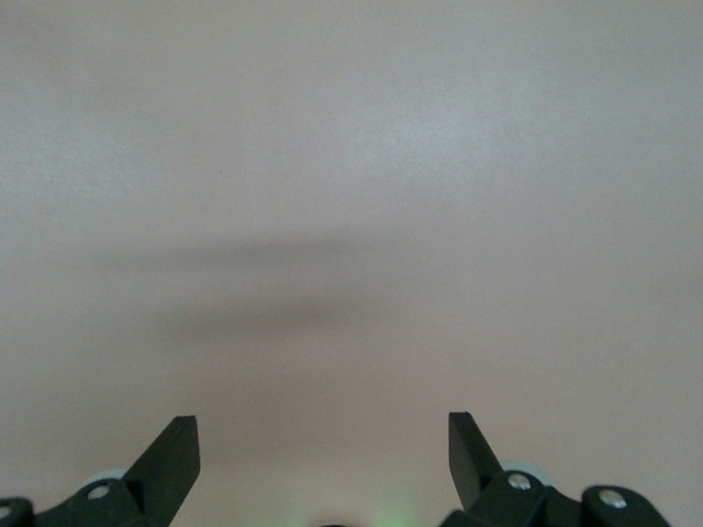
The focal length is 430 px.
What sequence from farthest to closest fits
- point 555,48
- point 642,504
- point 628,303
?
point 628,303 > point 555,48 > point 642,504

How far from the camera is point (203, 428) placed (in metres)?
0.660

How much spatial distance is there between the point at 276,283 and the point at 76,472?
459mm

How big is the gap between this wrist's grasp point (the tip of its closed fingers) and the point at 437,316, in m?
0.476

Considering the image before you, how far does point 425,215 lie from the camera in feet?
1.944

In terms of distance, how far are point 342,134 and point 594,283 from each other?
0.416 m

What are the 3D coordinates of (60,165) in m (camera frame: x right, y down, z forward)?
(-0.409, -0.140, 0.587)

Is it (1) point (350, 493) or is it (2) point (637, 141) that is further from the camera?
(1) point (350, 493)

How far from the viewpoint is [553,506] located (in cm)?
10.0

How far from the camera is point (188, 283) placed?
0.617 metres

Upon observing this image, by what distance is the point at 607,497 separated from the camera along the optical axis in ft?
0.315

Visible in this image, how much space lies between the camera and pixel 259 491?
2.234 ft

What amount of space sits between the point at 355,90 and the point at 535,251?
334 mm

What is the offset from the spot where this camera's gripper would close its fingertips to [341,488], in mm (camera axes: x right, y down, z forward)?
(-10, 298, 514)

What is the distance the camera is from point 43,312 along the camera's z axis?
0.627 m

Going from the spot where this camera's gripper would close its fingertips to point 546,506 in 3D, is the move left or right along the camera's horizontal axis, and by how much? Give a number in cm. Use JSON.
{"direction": "right", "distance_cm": 5.6}

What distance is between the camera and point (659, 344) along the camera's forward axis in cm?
62.1

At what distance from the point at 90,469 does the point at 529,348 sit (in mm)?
715

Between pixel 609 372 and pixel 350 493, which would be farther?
pixel 350 493

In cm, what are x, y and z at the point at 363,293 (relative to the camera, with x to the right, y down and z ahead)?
(1.3, 4.1, 61.6)

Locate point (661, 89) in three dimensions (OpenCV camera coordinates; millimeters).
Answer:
(404, -231, 553)

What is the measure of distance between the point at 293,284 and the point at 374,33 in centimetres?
35.5

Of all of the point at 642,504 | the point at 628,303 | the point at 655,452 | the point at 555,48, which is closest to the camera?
the point at 642,504

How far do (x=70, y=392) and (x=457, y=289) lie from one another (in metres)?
0.610

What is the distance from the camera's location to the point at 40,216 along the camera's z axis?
23.66 inches

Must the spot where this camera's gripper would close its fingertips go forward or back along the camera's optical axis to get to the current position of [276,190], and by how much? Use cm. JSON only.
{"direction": "forward", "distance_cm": 42.6}
